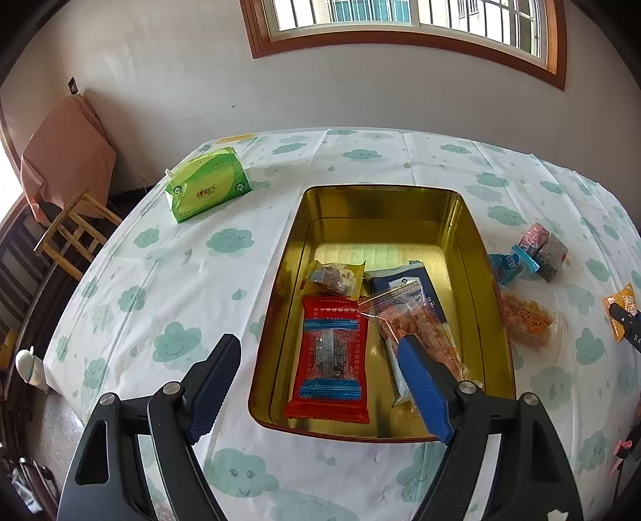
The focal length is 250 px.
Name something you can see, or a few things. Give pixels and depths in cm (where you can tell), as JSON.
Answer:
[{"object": "yellow packet", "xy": [335, 277], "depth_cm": 21.6}, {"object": "green tissue pack", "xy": [208, 184], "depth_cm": 32.9}, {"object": "blue cracker packet", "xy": [401, 281], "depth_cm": 20.9}, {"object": "wooden chair", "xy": [85, 228]}, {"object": "red packet", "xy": [329, 357], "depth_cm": 16.1}, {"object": "gold tin", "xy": [381, 192], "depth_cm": 25.3}]

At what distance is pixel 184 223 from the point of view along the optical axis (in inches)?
13.58

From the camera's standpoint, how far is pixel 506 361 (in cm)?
12.6

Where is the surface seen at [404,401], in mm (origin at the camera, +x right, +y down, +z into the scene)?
(62, 94, 156)

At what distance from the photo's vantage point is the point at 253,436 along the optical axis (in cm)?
16.0

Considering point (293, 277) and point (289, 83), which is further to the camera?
point (289, 83)

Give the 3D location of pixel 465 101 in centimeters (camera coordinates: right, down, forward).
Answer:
(66.2, -77.1, 76.9)

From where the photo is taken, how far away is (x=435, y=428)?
0.213 feet

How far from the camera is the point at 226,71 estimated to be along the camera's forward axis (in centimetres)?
89.3

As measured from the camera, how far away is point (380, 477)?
0.426 ft

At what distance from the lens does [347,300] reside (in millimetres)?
209

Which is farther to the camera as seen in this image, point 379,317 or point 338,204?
point 338,204

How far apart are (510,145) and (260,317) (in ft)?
4.448

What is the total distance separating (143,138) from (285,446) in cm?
202.5

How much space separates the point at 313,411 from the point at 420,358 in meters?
0.107

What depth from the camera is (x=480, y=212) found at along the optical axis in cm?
27.8

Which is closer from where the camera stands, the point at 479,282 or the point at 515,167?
the point at 479,282

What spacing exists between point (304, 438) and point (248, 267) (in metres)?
0.186
